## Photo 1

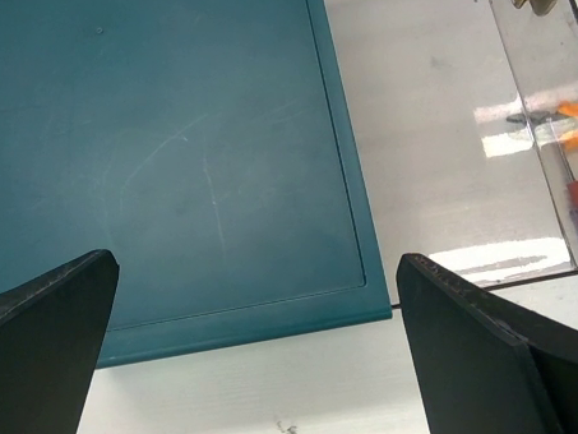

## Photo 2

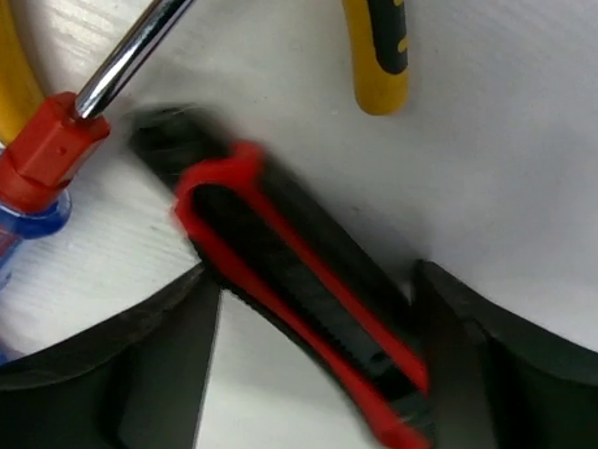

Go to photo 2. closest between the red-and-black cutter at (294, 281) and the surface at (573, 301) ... The red-and-black cutter at (294, 281).
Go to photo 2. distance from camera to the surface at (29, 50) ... 11 cm.
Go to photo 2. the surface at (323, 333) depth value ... 13 cm.
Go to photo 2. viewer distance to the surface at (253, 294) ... 13 cm.
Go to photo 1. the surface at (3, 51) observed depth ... 25 cm.
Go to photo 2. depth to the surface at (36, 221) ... 11 cm.
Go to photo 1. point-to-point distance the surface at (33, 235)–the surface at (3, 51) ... 10 cm.
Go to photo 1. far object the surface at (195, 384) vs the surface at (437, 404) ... The surface at (195, 384).
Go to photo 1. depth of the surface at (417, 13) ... 49 cm.
